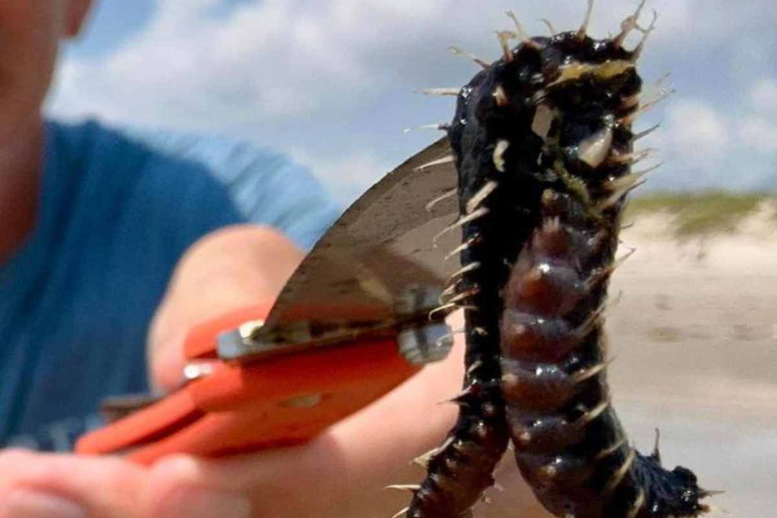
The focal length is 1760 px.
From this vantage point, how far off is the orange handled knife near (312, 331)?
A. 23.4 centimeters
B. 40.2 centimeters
B. 40.2 centimeters
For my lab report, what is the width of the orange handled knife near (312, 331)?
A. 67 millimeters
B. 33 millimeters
B. 33 millimeters
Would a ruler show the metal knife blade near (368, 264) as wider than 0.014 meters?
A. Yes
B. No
A. Yes
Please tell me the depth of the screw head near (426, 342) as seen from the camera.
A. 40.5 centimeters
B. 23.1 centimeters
A. 40.5 centimeters
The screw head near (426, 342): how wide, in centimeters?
1.2 centimeters
